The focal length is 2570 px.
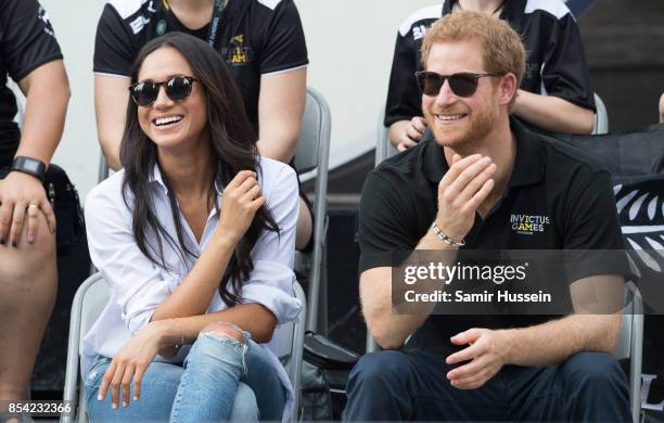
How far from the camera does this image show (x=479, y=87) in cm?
657

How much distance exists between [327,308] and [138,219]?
2.81m

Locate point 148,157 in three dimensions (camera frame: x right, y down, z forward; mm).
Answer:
(-501, -146, 7012)

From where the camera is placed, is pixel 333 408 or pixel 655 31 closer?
pixel 333 408

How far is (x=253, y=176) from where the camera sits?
6668mm

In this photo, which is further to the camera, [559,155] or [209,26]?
[209,26]

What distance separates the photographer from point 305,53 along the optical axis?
8266mm

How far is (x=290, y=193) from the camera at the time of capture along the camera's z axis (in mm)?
6957

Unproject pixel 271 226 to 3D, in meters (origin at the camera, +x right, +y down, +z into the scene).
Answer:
(-0.16, 0.04, 6.77)

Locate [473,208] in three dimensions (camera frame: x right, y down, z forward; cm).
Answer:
(34, -1, 611)

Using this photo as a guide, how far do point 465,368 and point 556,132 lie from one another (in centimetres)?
209

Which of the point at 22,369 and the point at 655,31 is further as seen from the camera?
the point at 655,31

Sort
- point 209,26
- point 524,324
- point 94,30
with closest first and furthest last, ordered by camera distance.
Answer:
point 524,324, point 209,26, point 94,30

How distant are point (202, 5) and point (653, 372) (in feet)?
6.49

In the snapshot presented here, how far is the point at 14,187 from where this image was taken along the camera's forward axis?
755cm

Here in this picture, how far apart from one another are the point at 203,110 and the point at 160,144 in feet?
0.51

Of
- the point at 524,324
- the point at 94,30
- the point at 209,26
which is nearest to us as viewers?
the point at 524,324

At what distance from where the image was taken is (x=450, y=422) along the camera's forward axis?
6160 millimetres

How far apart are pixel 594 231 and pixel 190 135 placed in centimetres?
119

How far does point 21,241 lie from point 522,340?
6.29ft

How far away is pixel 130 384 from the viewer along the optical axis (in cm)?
607

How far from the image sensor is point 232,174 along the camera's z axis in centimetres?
700

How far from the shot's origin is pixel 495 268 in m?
6.45
